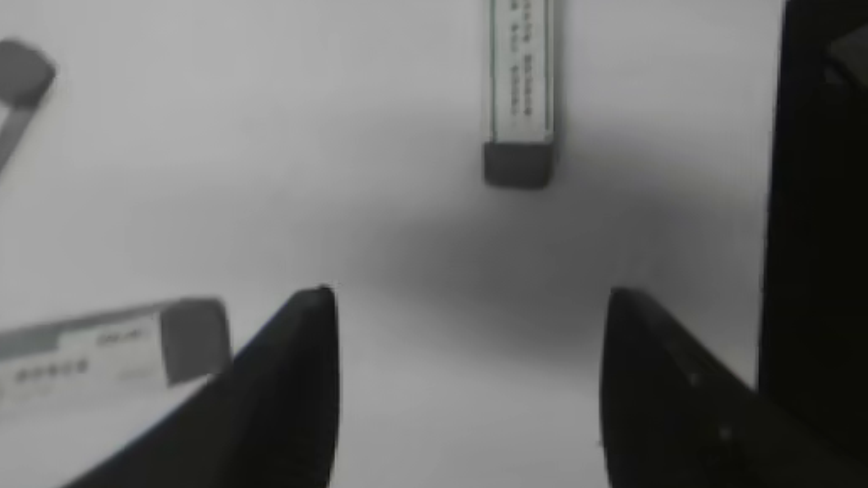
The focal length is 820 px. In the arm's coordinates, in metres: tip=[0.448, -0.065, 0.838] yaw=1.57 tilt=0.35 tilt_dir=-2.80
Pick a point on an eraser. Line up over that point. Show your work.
Eraser: at (520, 39)
Where the gripper would land: (496, 258)
Error right in the image ≈ 0.006 m
Error up in the image ≈ 0.049 m
Image right, in the arm's axes = (cos(yaw), sin(yaw)) = (cos(1.57), sin(1.57)) = (0.001, 1.000)
Image up, in the arm's axes = (-sin(yaw), cos(yaw)) = (-1.000, 0.001)
Move = error right × image right + error up × image up = 0.006 × (0.001, 1.000) + 0.049 × (-1.000, 0.001) = (-0.049, 0.006) m
New position = tip + move = (0.448, -0.065) + (-0.049, 0.006) = (0.399, -0.059) m
Distance to move = √((-0.049)² + 0.006²) = 0.049 m
Lined up to begin with (within 0.02 m)? 0.049 ≥ 0.02, so no
